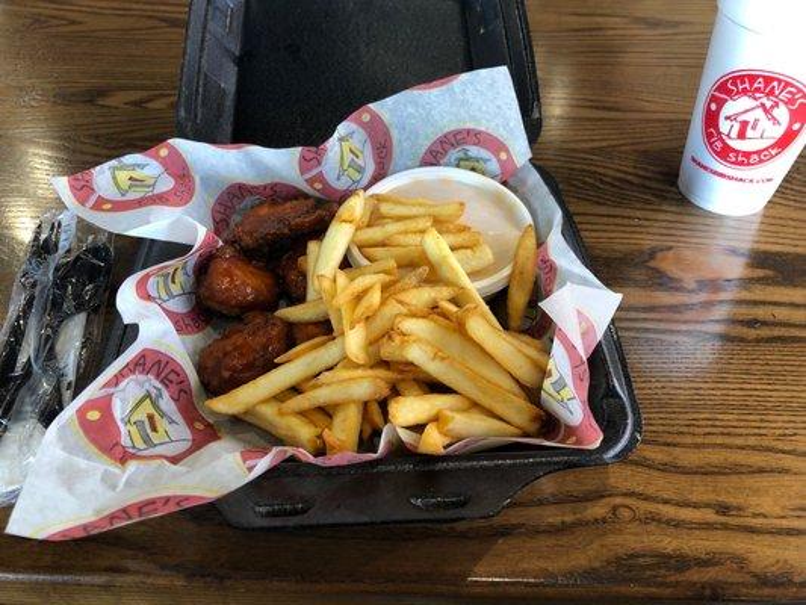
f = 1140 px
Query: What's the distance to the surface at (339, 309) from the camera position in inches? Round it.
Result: 21
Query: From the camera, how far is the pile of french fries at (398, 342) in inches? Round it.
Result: 20
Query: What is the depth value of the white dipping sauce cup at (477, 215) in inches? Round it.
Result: 24
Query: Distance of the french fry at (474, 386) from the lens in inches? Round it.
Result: 20
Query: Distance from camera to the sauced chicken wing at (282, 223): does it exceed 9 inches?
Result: yes
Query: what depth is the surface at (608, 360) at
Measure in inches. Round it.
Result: 21
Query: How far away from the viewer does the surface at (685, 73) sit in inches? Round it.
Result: 30
